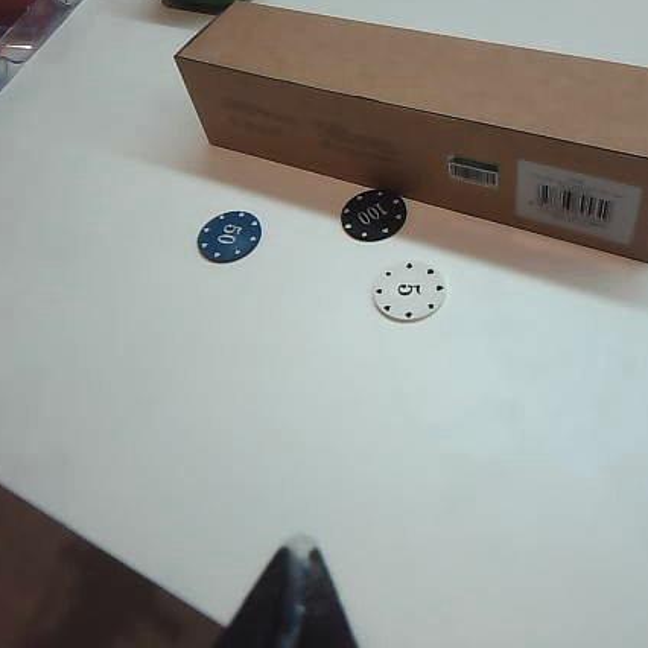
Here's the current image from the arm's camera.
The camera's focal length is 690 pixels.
1. Which is closer to the manipulator's fingertips, the white chip at (409, 291) or the blue chip at (230, 236)?
the white chip
2. Relative to my gripper, is the brown rectangular box at (446, 131) on the left or the right?
right
3. how far do I still have to push forward to be even with the brown rectangular box at (446, 131)
Use cm. Round it. Write numbers in words.
twenty-eight centimetres
4. How far should the hand move laterally to line up with the black chip at (374, 215)? Use cm. Round it. Write numbers in words.
right: one centimetre
